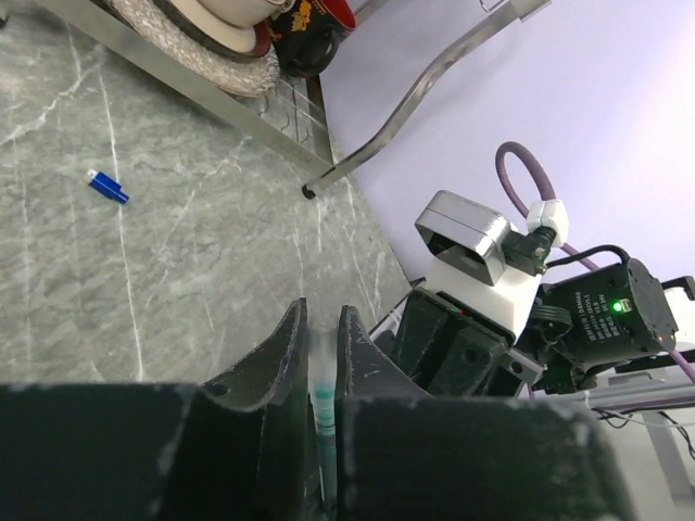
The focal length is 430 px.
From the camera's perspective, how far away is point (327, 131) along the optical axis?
2.018ft

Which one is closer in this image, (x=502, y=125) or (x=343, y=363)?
(x=343, y=363)

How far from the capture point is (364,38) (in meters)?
0.72

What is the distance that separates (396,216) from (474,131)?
0.20 m

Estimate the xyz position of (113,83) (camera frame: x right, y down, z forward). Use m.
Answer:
(-0.242, -0.188, 0.437)

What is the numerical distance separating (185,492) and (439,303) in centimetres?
20.4

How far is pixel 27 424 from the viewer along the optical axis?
32 mm

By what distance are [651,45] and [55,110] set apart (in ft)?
2.29

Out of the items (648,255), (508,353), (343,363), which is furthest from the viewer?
(648,255)

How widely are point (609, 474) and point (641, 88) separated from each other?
704 millimetres

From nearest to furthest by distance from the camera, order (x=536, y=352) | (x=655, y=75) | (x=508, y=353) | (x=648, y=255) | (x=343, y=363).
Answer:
(x=343, y=363), (x=508, y=353), (x=536, y=352), (x=655, y=75), (x=648, y=255)

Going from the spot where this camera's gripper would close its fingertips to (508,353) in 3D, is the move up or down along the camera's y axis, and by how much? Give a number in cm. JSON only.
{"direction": "down", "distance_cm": 2.7}

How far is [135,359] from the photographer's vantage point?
359mm

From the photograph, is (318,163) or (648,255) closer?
(318,163)

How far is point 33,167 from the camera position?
34.9cm

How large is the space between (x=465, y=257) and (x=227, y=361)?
0.968 feet

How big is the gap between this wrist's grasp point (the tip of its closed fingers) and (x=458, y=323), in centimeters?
9.7

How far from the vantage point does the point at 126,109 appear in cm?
43.9

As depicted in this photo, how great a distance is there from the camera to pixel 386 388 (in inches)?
3.09

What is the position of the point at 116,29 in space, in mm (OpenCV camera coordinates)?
(-207, -211, 380)

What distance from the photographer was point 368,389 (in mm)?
78

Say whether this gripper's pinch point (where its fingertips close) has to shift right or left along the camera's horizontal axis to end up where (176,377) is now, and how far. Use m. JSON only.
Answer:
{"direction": "left", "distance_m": 0.147}

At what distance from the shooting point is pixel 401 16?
677 mm

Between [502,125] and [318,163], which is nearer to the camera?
[318,163]

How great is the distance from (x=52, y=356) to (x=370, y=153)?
0.41m

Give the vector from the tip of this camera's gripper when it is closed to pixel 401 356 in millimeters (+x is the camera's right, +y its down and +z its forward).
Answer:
(36, 33, 81)

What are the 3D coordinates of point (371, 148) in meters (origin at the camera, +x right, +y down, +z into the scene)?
(0.033, -0.149, 0.550)
